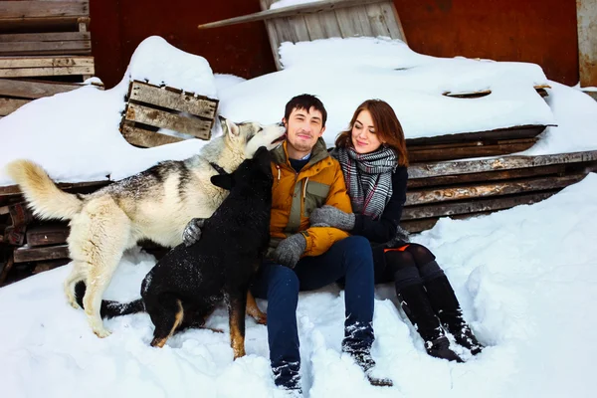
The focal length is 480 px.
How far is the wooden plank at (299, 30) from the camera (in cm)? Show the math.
Opposite edges: (297, 15), (301, 41)
Actual size ≈ 33.9 cm
Apparent size = √((301 - 297)² + (41 - 15)²) = 26 px
Distance from the camera = focal length × actual size / apparent size = 480 × 33.9 / 26 = 625.8 cm
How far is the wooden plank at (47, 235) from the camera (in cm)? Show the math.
Opposite edges: (25, 236), (69, 232)
Actual size ≈ 36.2 cm
Apparent size = √((69 - 25)² + (236 - 232)²) = 44 px
Distance from the camera = focal length × actual size / apparent size = 480 × 36.2 / 44 = 394.9 cm
